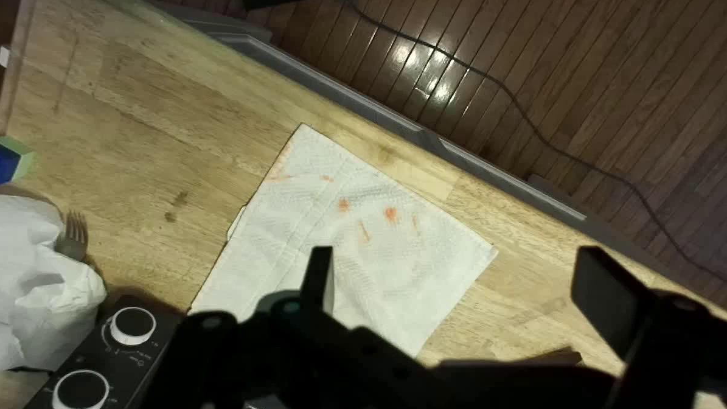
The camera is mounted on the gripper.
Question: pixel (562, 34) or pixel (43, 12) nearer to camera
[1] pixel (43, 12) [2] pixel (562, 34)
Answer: 1

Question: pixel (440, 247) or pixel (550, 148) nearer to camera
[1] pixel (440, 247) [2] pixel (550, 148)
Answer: 1

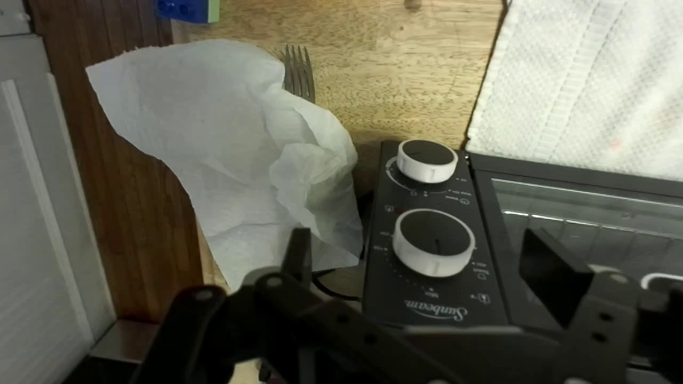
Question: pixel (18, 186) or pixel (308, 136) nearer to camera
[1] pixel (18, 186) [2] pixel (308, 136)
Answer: 2

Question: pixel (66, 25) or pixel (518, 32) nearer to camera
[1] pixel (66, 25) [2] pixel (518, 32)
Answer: 2

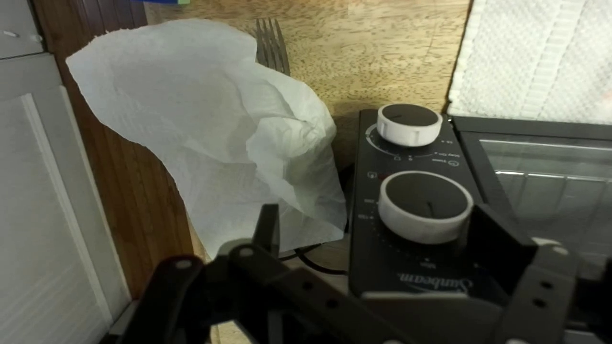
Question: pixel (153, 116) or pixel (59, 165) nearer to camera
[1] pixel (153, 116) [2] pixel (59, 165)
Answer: 1

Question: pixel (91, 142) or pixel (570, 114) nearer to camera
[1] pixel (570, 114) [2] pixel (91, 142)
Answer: 1

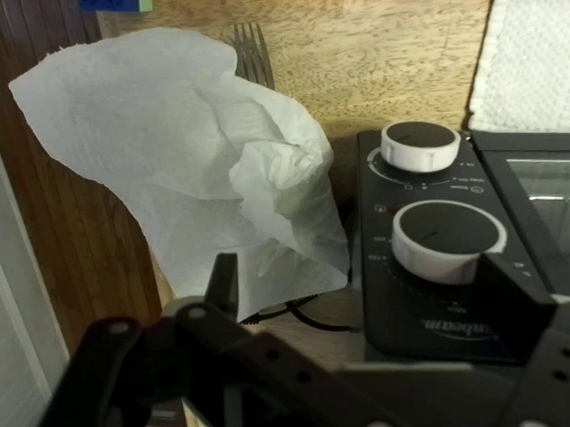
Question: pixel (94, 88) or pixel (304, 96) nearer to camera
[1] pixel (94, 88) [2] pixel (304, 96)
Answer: 1

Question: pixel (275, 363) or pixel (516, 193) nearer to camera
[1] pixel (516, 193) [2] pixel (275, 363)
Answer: 2

